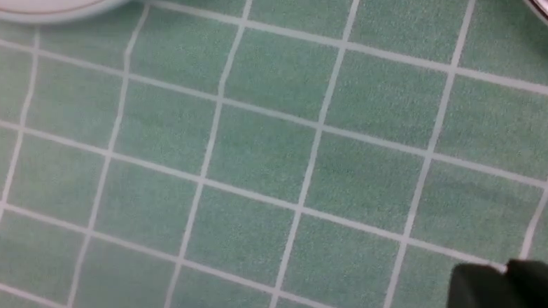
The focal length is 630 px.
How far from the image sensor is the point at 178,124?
29.5cm

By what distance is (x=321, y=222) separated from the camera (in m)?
0.283

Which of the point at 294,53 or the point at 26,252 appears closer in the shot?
the point at 294,53

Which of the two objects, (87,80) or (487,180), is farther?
(87,80)

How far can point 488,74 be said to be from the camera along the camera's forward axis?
27.1cm

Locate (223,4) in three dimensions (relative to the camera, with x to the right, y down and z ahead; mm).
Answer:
(-23, -69, 292)

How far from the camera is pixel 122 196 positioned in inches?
11.83

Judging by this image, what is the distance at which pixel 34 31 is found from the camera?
30.9cm

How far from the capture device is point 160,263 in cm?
29.6

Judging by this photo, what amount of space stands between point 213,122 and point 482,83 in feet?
0.392

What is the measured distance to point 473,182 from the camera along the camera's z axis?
0.889 ft

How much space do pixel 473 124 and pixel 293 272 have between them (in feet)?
0.332

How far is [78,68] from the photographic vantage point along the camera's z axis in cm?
30.5

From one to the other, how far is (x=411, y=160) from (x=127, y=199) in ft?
0.434

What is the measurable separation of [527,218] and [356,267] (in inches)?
2.92

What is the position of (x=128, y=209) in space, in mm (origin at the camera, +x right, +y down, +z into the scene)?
(-69, 26, 300)

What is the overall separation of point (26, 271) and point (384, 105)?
18.9 cm

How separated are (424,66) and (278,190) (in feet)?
0.274

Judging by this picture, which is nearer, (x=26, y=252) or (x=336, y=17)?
(x=336, y=17)

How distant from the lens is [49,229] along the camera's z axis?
1.009 feet

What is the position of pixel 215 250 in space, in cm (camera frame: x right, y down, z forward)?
(-2.7, 4.5, 29.2)
